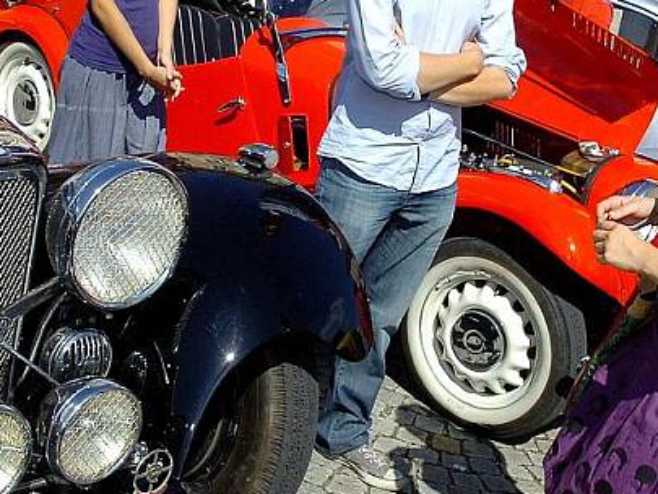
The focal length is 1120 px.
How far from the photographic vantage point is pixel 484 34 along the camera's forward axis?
122 inches

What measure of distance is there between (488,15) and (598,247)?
42.9 inches

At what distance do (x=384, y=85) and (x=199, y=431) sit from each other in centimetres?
97

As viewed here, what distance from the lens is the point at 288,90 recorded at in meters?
4.21

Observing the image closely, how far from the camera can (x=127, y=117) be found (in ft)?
11.7

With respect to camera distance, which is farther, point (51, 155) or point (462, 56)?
point (51, 155)

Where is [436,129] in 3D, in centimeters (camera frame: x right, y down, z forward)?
(29, -32, 301)

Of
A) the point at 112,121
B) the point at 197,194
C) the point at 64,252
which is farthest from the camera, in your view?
the point at 112,121

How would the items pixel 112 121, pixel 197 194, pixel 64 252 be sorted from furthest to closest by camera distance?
pixel 112 121
pixel 197 194
pixel 64 252

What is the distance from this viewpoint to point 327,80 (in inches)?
167

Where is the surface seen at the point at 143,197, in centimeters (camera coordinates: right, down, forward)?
(-37, -10, 224)

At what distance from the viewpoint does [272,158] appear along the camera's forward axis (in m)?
2.97

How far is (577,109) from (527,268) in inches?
32.3

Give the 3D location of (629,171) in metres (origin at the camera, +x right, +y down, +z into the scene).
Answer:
(1.09, -0.27, 4.07)

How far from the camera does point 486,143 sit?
443cm

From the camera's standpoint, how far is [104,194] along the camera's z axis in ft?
7.11

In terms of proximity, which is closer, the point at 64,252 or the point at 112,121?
the point at 64,252

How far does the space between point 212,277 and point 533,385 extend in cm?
164

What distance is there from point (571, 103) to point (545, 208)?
2.37 ft

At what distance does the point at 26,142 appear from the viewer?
2327 millimetres

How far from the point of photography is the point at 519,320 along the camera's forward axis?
378cm

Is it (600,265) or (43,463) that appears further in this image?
(600,265)

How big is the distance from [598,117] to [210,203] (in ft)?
6.84
